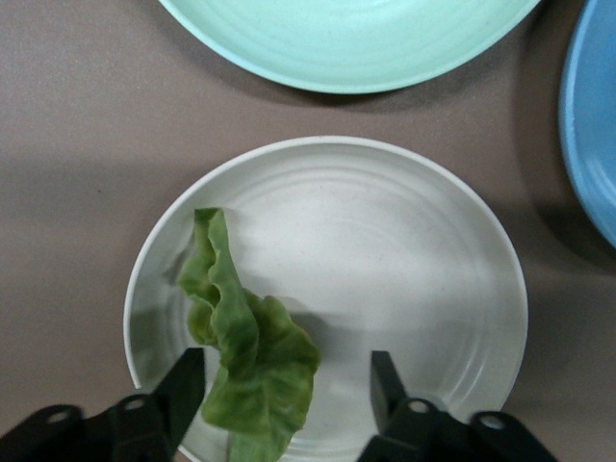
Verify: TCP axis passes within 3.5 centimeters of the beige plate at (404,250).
no
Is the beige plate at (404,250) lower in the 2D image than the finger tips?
no
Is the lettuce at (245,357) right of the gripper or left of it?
left
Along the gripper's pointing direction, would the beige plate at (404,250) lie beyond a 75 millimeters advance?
no
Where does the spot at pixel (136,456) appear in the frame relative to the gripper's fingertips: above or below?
below
